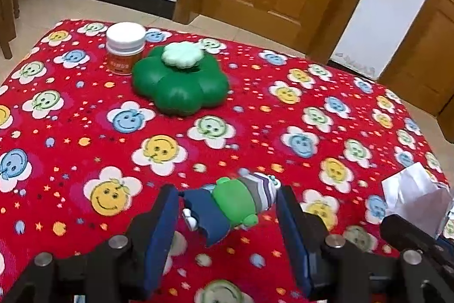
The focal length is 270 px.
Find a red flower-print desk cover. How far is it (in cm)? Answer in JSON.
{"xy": [64, 132], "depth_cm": 18.5}
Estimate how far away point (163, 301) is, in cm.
12.6
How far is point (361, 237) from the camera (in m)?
0.19
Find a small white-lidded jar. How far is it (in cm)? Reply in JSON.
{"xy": [124, 36], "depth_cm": 23.2}
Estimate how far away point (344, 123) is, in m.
0.30
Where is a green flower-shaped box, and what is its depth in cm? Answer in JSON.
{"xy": [177, 91], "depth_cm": 22.7}
